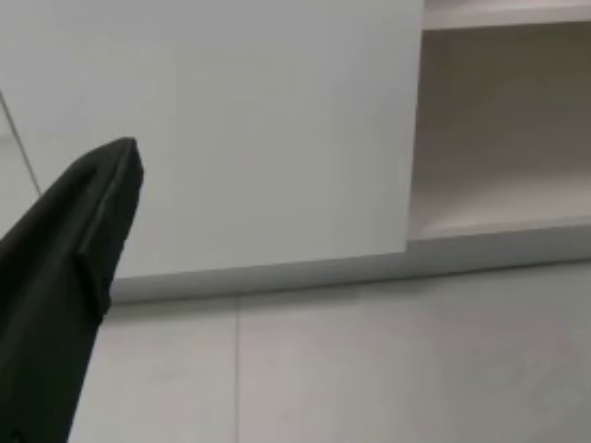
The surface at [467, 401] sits 782mm from the camera.
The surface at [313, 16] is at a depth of 601mm.
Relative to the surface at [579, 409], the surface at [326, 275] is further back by 127mm.
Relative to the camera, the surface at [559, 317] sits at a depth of 847mm.
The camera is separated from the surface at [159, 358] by 843mm.
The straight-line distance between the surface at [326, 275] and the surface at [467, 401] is 232mm.
